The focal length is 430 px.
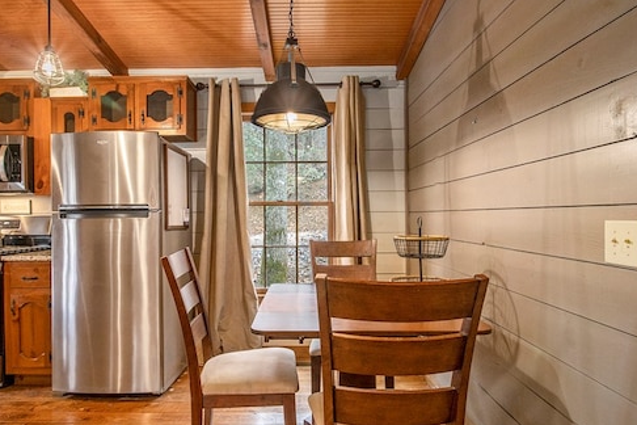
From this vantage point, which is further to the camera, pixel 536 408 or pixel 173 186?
pixel 173 186

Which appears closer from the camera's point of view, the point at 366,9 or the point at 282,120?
the point at 282,120

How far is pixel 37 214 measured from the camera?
3475 millimetres

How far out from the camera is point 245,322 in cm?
347

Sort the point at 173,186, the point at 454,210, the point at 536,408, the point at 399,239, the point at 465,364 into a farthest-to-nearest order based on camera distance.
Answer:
the point at 173,186, the point at 454,210, the point at 399,239, the point at 536,408, the point at 465,364

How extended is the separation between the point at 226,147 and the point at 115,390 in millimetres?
1945

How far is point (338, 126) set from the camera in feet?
11.7

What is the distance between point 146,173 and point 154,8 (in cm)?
113

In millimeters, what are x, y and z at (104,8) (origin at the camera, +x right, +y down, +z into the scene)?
(-1447, -1374, 2810)

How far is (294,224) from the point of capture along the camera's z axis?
379 centimetres

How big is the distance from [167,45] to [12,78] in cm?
144

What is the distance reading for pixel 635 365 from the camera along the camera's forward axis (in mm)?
1173

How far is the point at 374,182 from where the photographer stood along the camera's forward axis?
12.2 feet

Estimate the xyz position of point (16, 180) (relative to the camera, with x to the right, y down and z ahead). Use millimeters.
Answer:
(-2352, -250, 3191)

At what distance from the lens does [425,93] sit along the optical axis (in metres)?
3.15

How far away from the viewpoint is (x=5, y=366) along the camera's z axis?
2873 mm

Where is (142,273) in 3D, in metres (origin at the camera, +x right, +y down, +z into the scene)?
(-1.17, 0.40, 2.75)

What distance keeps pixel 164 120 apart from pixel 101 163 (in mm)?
798

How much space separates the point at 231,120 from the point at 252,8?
41.6 inches

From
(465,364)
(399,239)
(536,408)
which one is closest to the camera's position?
(465,364)

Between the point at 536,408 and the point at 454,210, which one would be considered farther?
the point at 454,210

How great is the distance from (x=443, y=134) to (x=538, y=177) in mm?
1157

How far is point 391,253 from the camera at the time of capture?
371 cm
